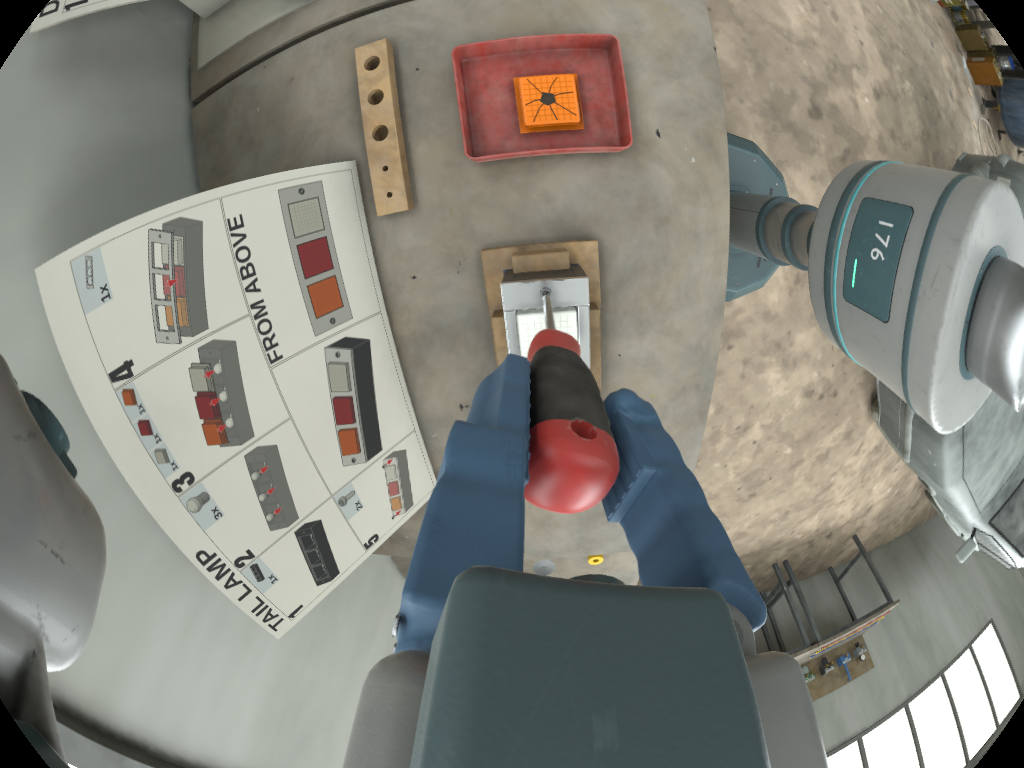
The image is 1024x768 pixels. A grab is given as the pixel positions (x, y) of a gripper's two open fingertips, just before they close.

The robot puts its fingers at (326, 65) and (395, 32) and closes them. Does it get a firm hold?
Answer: No

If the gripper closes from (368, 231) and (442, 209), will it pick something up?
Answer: No

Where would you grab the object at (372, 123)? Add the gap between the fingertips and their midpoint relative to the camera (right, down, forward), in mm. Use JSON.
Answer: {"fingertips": [[359, 132], [411, 117]], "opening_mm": 54, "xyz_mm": [-119, -243, 264]}

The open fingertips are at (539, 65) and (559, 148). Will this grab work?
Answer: Yes

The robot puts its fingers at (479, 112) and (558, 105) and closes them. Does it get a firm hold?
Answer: No

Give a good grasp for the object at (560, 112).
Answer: [[503, 107], [593, 100]]

